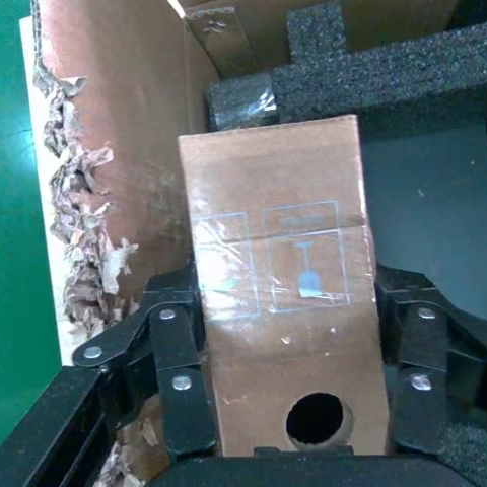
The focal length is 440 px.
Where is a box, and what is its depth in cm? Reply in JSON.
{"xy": [282, 288], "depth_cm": 13.9}
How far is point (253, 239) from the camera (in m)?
0.14
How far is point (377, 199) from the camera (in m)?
0.33
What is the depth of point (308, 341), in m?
0.14
